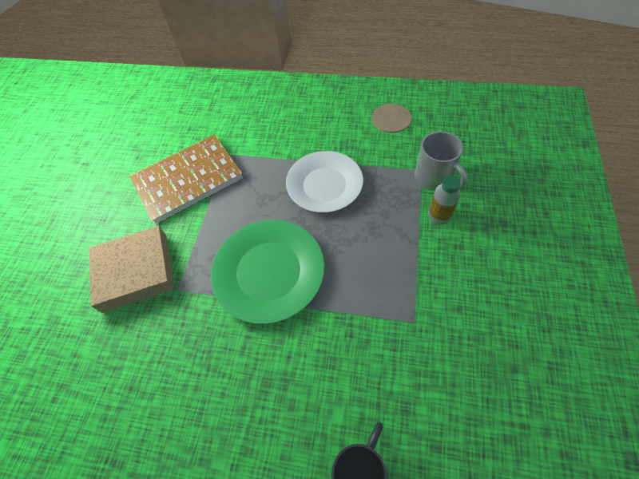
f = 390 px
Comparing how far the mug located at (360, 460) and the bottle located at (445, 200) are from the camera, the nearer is the mug.
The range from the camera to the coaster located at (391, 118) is 35.5 inches.
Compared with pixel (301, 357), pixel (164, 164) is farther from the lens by 8.3 inches.
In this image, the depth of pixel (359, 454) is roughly 22.3 inches.
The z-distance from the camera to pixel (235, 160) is 34.3 inches.
